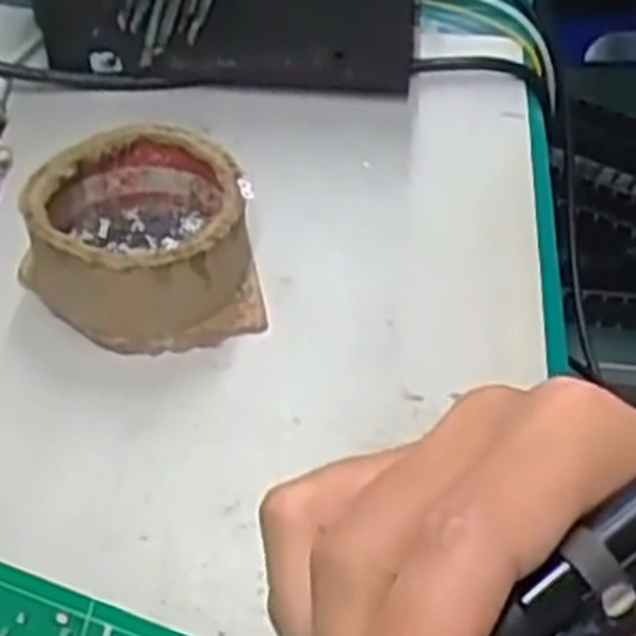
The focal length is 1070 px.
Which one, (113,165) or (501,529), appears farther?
(113,165)

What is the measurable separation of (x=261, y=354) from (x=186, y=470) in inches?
2.36

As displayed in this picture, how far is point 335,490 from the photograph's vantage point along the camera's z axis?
0.234m

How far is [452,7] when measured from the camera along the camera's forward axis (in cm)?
57.8

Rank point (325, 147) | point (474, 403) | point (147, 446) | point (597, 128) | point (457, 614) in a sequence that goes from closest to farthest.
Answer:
point (457, 614)
point (474, 403)
point (147, 446)
point (325, 147)
point (597, 128)

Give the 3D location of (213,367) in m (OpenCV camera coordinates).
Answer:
(-0.040, 0.019, 0.408)

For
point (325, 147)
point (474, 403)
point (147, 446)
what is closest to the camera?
point (474, 403)

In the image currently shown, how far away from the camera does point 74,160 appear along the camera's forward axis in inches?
16.85

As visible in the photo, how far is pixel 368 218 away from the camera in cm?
47.3

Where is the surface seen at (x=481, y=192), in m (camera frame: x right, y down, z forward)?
(0.072, -0.055, 0.467)

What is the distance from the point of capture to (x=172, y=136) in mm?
435

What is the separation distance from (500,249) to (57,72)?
232 millimetres

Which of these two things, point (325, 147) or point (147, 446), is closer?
point (147, 446)

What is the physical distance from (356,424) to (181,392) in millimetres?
66

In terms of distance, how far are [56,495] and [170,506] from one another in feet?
0.127

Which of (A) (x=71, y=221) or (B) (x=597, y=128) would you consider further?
(B) (x=597, y=128)

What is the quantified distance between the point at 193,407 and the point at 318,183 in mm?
135

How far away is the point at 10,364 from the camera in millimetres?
407

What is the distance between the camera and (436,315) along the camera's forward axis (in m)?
0.422

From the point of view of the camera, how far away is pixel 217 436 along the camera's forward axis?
38.2 cm

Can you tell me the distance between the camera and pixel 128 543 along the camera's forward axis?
35.1 cm

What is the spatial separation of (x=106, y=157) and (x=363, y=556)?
10.56 inches

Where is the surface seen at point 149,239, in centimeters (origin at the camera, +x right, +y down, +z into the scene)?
(-7.1, -3.3, 44.9)
